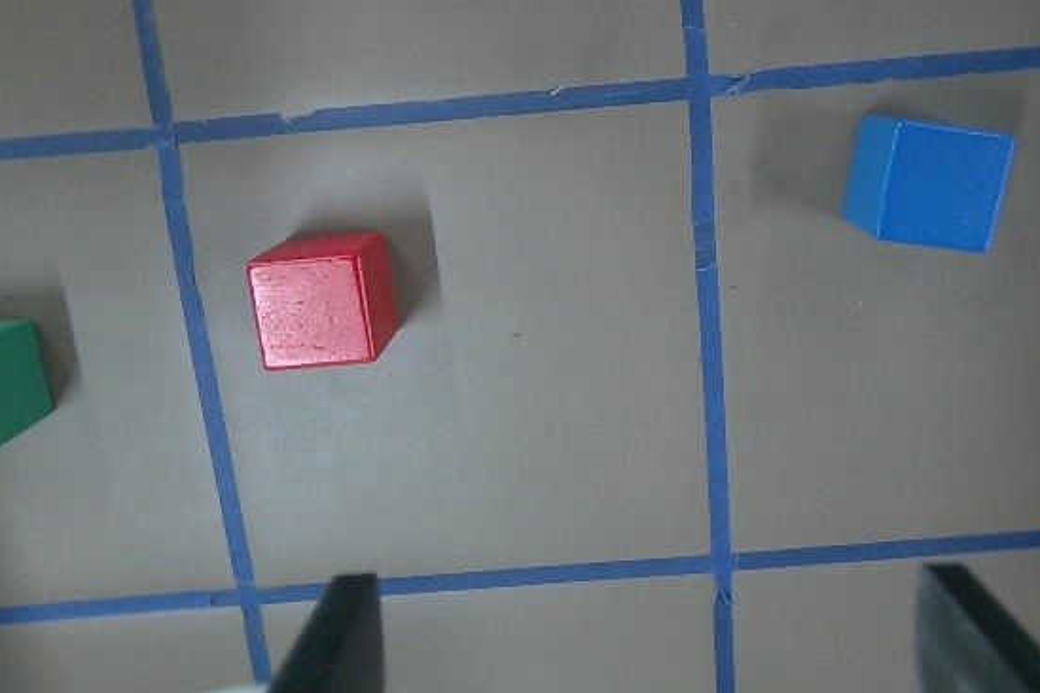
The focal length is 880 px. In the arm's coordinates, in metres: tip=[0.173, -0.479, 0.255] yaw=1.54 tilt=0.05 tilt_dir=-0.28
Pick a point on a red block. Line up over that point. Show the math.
Red block: at (322, 288)
Where the gripper would land: (610, 306)
Offset right in the picture ≈ -0.120 m
Offset up in the picture ≈ 0.021 m
Picture right, in the arm's axes = (cos(yaw), sin(yaw)) = (cos(1.54), sin(1.54)) = (0.031, 1.000)
Picture up, in the arm's axes = (-sin(yaw), cos(yaw)) = (-1.000, 0.031)
Move = offset right × picture right + offset up × picture up = -0.120 × (0.031, 1.000) + 0.021 × (-1.000, 0.031) = (-0.025, -0.119) m
Target = tip + move = (0.173, -0.479) + (-0.025, -0.119) = (0.148, -0.598) m
Length of the move = √((-0.025)² + (-0.119)²) = 0.122 m
Lined up before the move (within 0.02 m)? 0.122 ≥ 0.02, so no
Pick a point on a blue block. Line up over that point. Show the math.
Blue block: at (925, 184)
Where the gripper would land: (610, 306)
Offset right in the picture ≈ 0.126 m
Offset up in the picture ≈ 0.058 m
Picture right, in the arm's axes = (cos(yaw), sin(yaw)) = (cos(1.54), sin(1.54)) = (0.031, 1.000)
Picture up, in the arm's axes = (-sin(yaw), cos(yaw)) = (-1.000, 0.031)
Move = offset right × picture right + offset up × picture up = 0.126 × (0.031, 1.000) + 0.058 × (-1.000, 0.031) = (-0.054, 0.128) m
Target = tip + move = (0.173, -0.479) + (-0.054, 0.128) = (0.119, -0.351) m
Length of the move = √((-0.054)² + 0.128²) = 0.139 m
Lined up before the move (within 0.02 m)? 0.139 ≥ 0.02, so no
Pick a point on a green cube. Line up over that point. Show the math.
Green cube: at (8, 383)
Where the gripper would land: (610, 306)
Offset right in the picture ≈ -0.275 m
Offset up in the picture ≈ -0.023 m
Picture right, in the arm's axes = (cos(yaw), sin(yaw)) = (cos(1.54), sin(1.54)) = (0.031, 1.000)
Picture up, in the arm's axes = (-sin(yaw), cos(yaw)) = (-1.000, 0.031)
Move = offset right × picture right + offset up × picture up = -0.275 × (0.031, 1.000) + (-0.023) × (-1.000, 0.031) = (0.014, -0.276) m
Target = tip + move = (0.173, -0.479) + (0.014, -0.276) = (0.187, -0.755) m
Length of the move = √(0.014² + (-0.276)²) = 0.276 m
Lined up before the move (within 0.02 m)? 0.276 ≥ 0.02, so no
